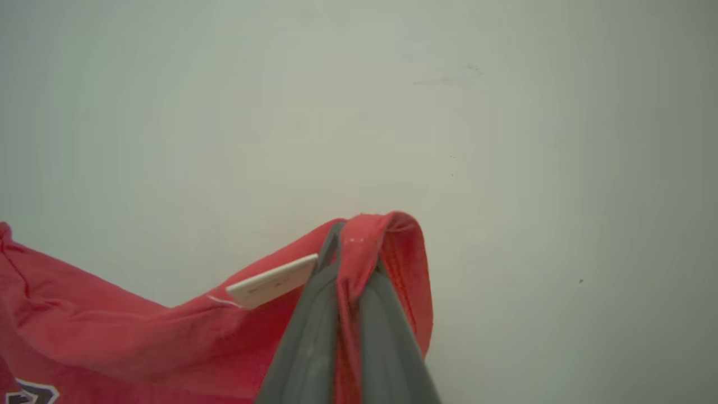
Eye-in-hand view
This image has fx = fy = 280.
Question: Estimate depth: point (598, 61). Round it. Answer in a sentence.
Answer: The distance between the lens and point (598, 61) is 35 cm.

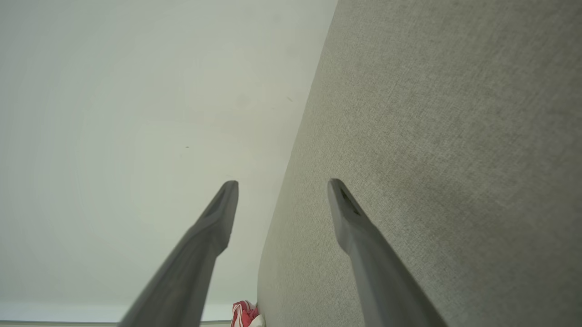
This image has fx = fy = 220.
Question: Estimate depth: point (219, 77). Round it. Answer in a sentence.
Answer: The distance between the lens and point (219, 77) is 53 cm.

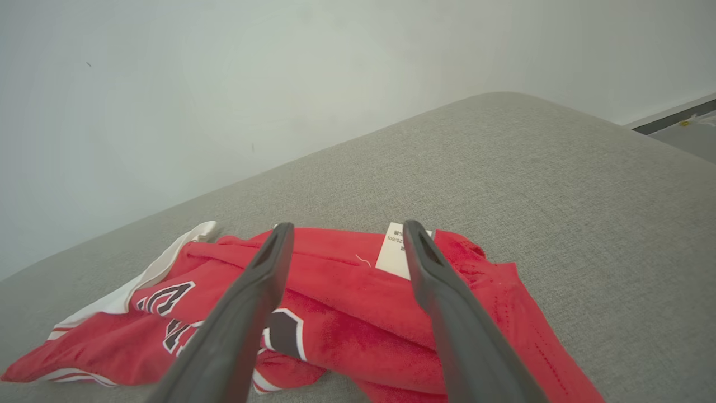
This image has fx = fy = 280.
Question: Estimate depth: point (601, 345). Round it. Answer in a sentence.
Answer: The distance between the lens and point (601, 345) is 15 cm.

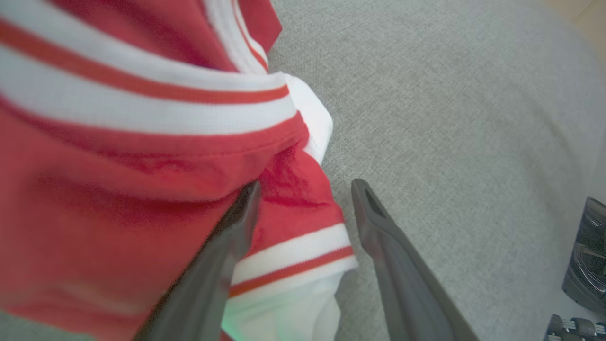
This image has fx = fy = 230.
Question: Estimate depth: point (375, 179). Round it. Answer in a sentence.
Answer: The distance between the lens and point (375, 179) is 12 cm.

